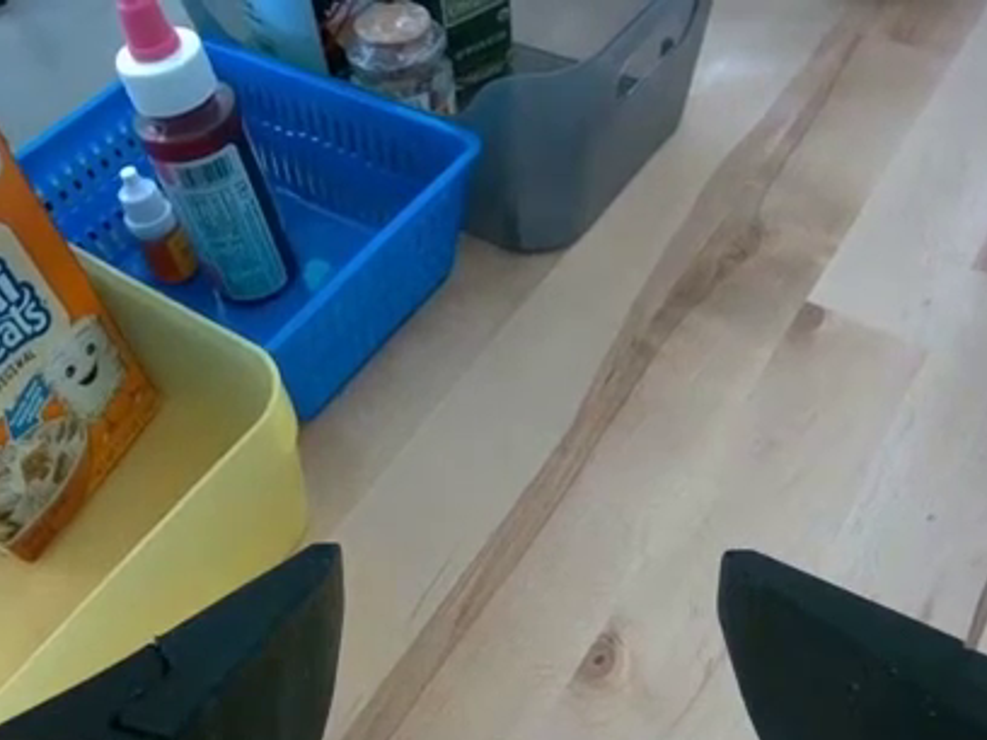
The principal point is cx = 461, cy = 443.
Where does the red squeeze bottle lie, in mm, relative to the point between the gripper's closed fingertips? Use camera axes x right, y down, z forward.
(-94, -111, 144)
